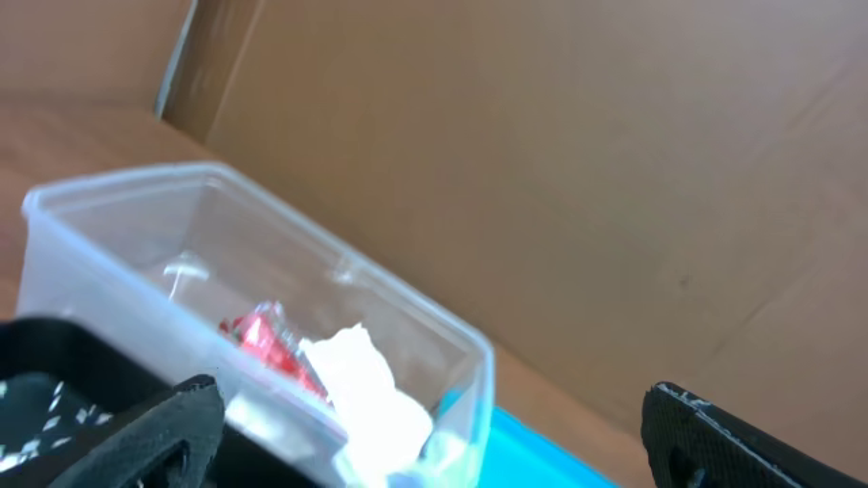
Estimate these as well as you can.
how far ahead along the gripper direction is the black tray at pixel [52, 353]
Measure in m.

0.134 m

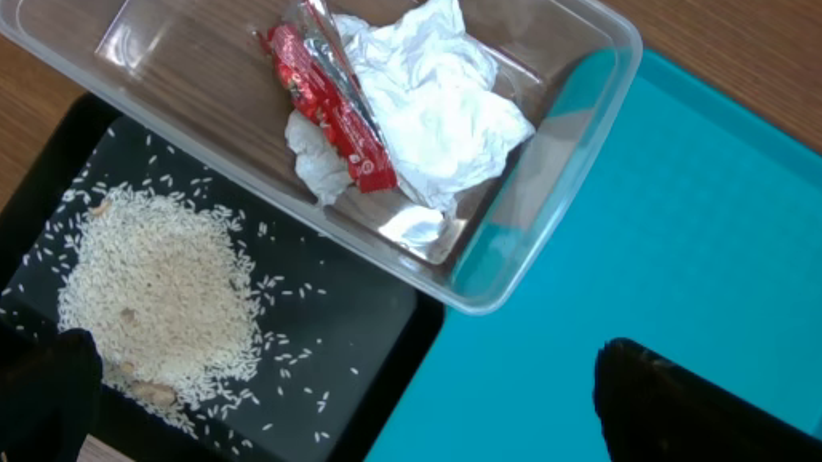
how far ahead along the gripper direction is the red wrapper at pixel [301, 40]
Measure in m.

0.256 m

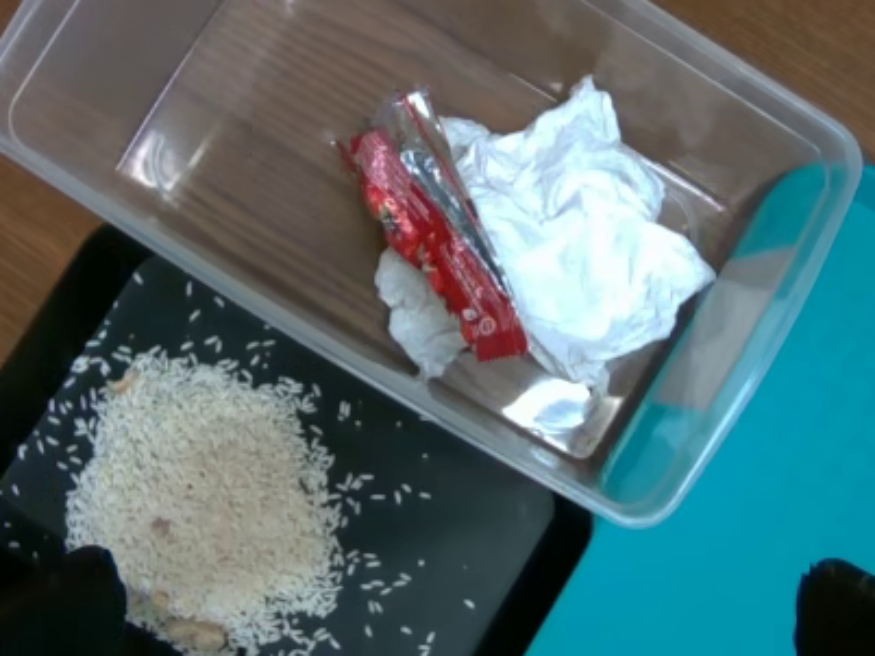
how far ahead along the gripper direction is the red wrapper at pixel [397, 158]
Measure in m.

0.255 m

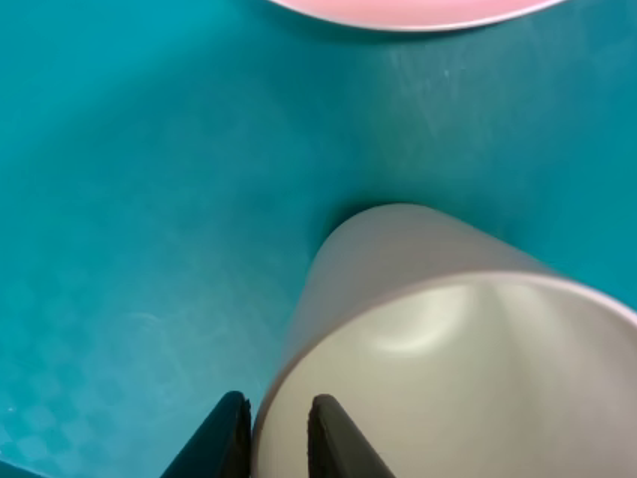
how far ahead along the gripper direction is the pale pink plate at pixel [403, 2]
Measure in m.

0.069 m

